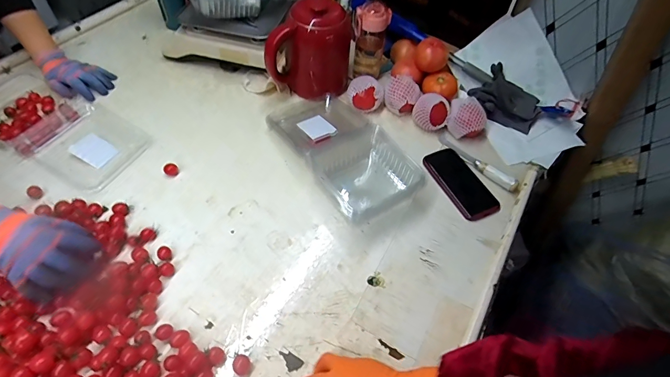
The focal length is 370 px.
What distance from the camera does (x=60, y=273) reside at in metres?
0.54

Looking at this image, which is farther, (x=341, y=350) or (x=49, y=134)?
(x=49, y=134)

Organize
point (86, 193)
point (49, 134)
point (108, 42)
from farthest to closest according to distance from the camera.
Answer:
1. point (108, 42)
2. point (49, 134)
3. point (86, 193)

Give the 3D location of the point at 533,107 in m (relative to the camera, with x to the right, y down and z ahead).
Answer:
(0.456, -0.186, 0.840)

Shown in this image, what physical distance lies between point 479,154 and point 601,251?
490mm

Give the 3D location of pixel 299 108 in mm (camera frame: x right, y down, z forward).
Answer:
(-85, -190, 867)

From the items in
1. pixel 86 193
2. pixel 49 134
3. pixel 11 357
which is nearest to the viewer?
pixel 11 357

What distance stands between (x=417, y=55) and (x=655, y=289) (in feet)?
2.51

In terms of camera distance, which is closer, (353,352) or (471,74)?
(353,352)

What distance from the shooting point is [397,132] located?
836mm

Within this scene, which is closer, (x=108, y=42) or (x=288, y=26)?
(x=288, y=26)

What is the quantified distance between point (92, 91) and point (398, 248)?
78.1cm

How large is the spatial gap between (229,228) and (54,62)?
60.2 cm

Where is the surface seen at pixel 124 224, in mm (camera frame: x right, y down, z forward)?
(-374, 64, 649)

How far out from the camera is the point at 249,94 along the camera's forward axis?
0.87 metres

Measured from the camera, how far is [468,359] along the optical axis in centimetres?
40.5

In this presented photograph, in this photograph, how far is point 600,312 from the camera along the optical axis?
3.187ft

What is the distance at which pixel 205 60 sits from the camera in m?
0.94

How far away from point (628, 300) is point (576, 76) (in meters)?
0.57

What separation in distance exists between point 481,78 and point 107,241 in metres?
0.87

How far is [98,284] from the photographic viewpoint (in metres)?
0.57

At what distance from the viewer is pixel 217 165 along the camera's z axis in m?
0.74

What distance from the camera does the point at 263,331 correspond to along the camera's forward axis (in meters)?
0.56
